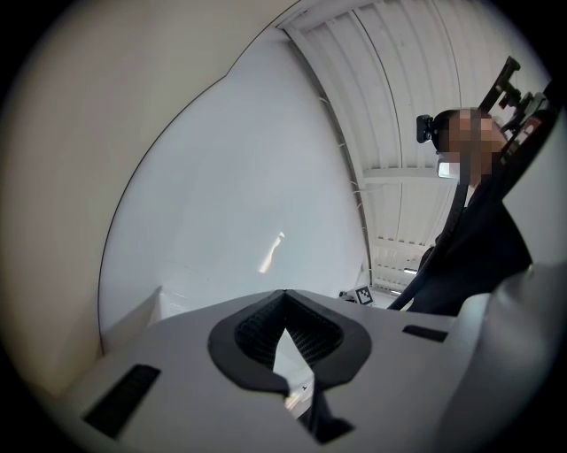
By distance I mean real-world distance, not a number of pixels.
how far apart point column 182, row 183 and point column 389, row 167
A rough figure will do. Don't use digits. Two hundred twenty-four centimetres
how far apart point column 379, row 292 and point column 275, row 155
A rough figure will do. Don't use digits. Seven hundred ninety-nine centimetres
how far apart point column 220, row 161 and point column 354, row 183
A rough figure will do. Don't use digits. One hundred ninety-three centimetres
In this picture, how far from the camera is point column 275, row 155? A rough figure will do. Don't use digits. Seventy-nine centimetres
